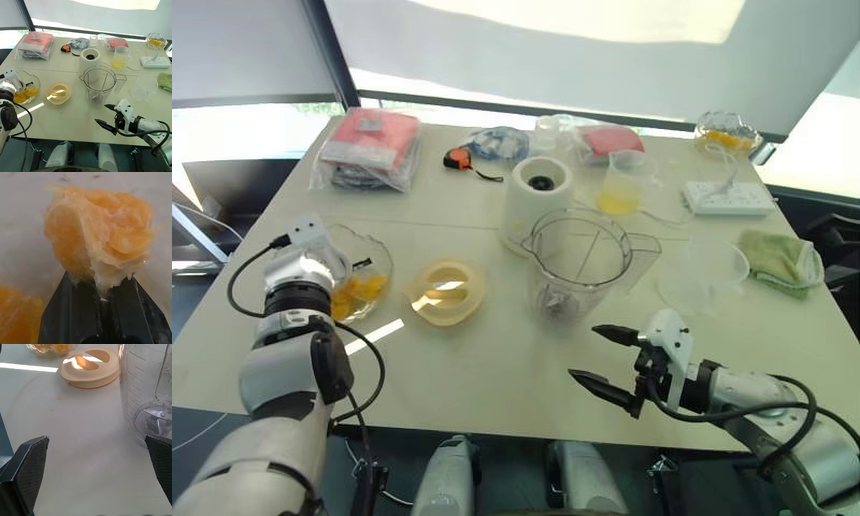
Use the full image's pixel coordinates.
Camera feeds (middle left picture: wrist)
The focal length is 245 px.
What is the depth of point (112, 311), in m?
0.068
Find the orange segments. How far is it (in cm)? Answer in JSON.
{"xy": [98, 231], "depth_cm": 7.4}
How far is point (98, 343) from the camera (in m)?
0.063
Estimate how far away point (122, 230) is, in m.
0.077
